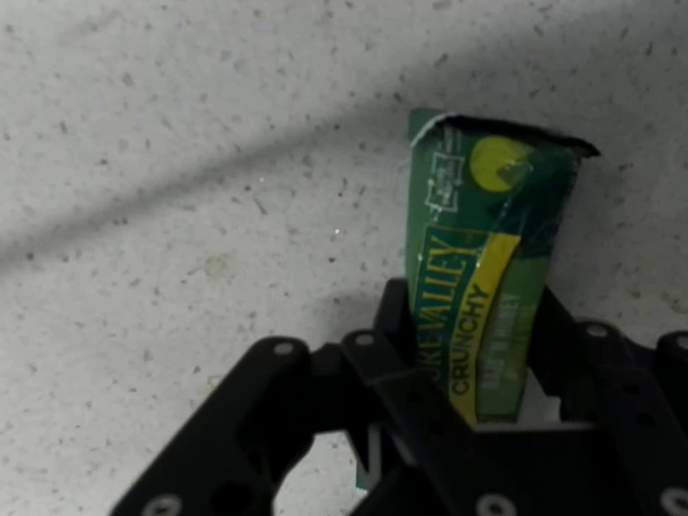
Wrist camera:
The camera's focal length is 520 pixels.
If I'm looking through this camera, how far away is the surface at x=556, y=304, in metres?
about 0.141 m
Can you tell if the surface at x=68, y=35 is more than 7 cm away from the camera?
yep
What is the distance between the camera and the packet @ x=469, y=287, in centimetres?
about 13.5 cm
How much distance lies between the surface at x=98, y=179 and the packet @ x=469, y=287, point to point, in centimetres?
about 10.7 cm
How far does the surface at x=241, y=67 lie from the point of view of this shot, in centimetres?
about 14.0 cm
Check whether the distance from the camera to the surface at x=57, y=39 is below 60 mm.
nope
